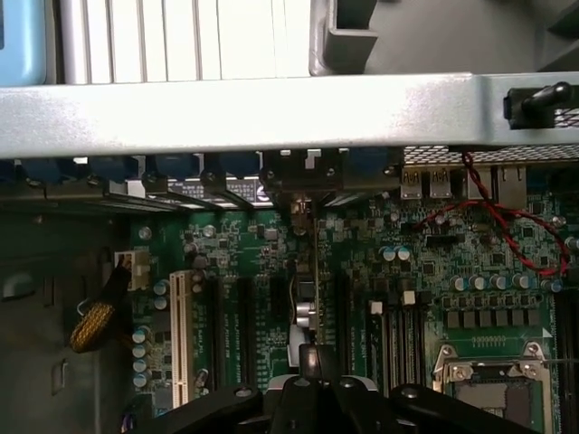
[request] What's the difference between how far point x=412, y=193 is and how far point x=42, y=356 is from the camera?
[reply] 0.059 metres more distance.
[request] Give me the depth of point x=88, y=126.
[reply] Close to 0.080 metres.
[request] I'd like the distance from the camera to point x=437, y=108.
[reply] Close to 0.081 metres.
